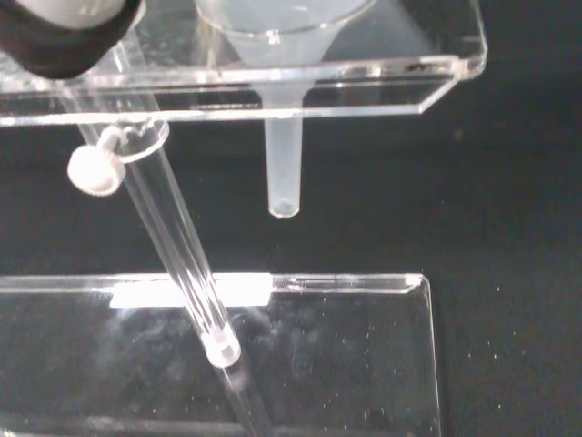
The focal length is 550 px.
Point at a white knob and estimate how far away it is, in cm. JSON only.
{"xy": [95, 170], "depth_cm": 14.4}
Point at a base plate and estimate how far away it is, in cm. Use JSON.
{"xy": [104, 359], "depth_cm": 28.1}
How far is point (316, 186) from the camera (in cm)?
35.1
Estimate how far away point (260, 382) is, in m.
0.260
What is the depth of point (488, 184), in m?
0.332
